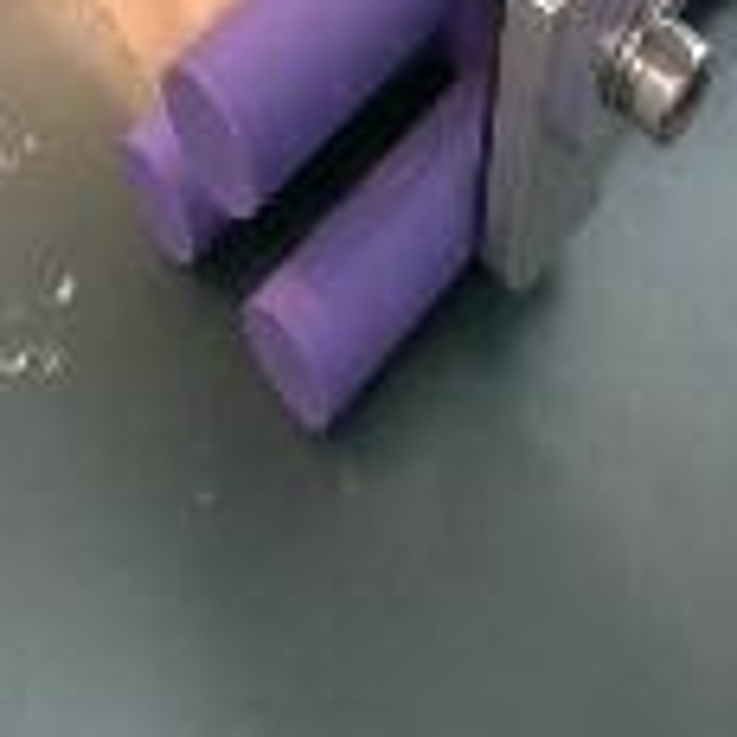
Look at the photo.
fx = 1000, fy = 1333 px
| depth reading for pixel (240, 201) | 11.9 centimetres. |
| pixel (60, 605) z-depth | 12.4 centimetres. |
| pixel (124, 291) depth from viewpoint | 14.1 centimetres. |
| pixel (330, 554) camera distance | 12.9 centimetres. |
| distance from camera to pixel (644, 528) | 13.4 centimetres. |
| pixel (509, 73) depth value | 11.8 centimetres. |
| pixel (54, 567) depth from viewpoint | 12.5 centimetres. |
